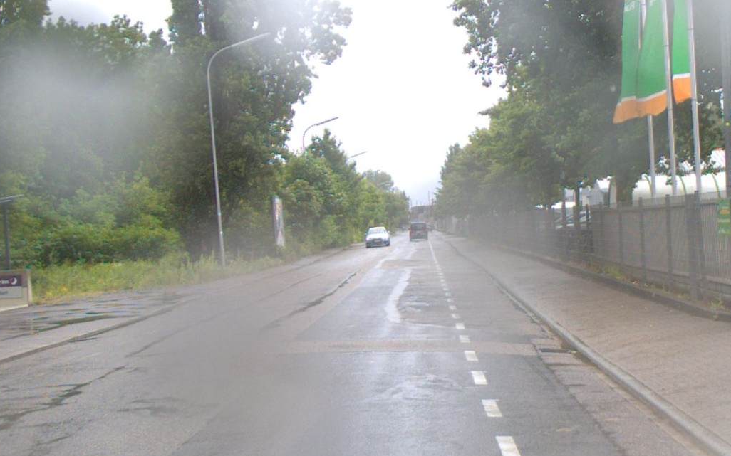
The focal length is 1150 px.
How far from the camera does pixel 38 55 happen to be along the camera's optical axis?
66.7 metres

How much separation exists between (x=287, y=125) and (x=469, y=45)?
117ft

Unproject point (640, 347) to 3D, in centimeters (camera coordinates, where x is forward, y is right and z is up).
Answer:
(1430, 348, -145)

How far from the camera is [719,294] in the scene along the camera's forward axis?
16.5 metres

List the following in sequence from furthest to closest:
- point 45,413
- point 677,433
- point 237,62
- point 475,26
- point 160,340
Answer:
point 237,62
point 475,26
point 160,340
point 45,413
point 677,433

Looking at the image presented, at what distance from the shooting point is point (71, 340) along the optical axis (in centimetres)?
2063

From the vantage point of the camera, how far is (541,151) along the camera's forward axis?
35.3 metres

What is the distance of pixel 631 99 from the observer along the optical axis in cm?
2402

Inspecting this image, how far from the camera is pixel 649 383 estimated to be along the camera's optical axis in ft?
36.8

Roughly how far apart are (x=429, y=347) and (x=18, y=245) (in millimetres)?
67880

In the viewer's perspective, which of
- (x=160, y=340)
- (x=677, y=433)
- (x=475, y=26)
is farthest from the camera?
(x=475, y=26)

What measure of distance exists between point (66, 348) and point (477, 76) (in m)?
12.8

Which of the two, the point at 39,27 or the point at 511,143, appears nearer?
the point at 511,143

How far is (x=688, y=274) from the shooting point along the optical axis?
1838 cm

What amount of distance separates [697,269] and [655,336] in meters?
3.30

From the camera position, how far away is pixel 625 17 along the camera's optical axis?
89.5ft

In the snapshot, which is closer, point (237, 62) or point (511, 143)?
point (511, 143)

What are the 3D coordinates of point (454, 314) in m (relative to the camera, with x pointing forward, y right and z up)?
(20.87, 1.63, -1.50)

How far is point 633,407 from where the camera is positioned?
33.4ft

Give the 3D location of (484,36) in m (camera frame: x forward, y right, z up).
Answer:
(27.65, 2.86, 4.40)

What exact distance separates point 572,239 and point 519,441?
2519 centimetres

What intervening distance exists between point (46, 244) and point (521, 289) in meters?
60.3
